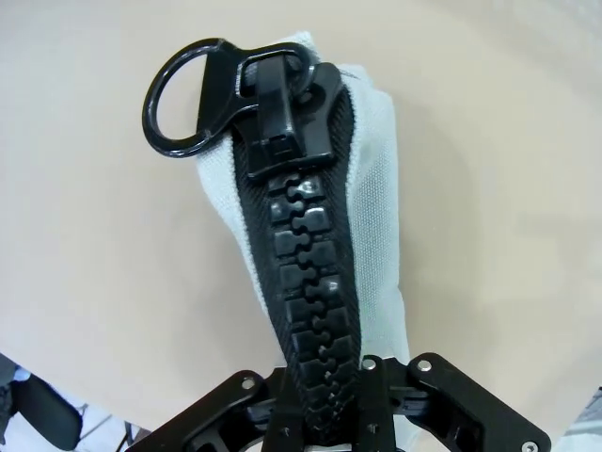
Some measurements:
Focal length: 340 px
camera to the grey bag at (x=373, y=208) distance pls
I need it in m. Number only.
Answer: 0.111
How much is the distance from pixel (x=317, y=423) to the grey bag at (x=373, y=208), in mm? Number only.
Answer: 69
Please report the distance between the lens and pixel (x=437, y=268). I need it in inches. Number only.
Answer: 7.0
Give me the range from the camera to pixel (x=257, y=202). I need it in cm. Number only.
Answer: 8.3
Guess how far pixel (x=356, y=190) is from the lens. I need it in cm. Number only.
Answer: 9.6
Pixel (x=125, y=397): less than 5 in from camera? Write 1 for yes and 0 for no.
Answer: 0
